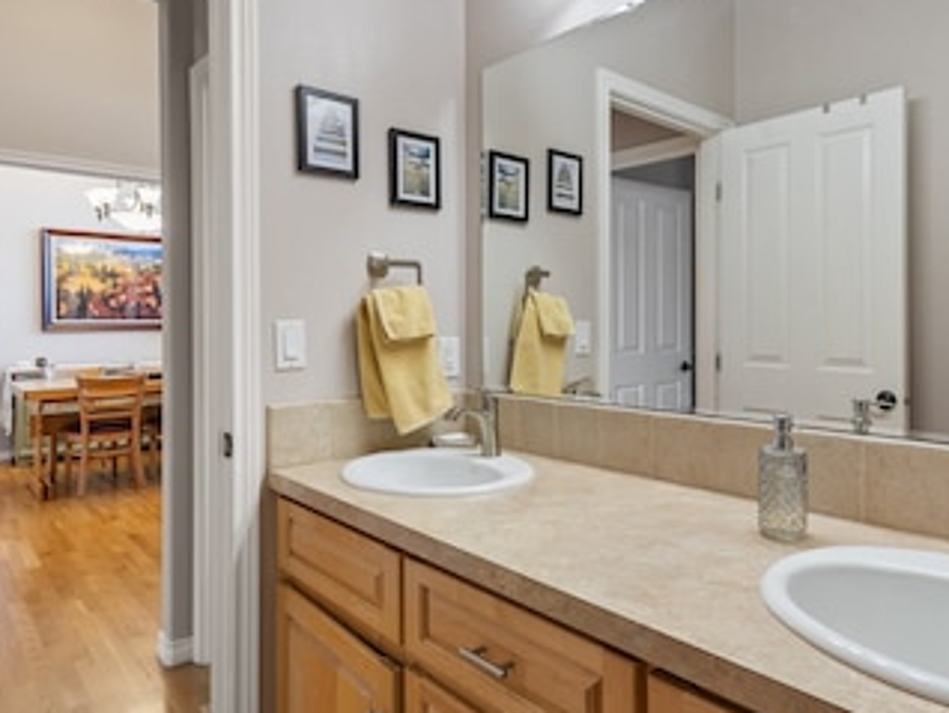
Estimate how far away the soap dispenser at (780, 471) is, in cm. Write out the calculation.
Opposite edges: (783, 415), (782, 542)
Real size ≈ 19.6 cm
Size in pixels = sqrt((783 - 782)^2 + (542 - 415)^2) = 127 px
Focal length ≈ 720 px
Depth = focal length * real size / size in pixels = 720 * 19.6 / 127 = 111.1 cm
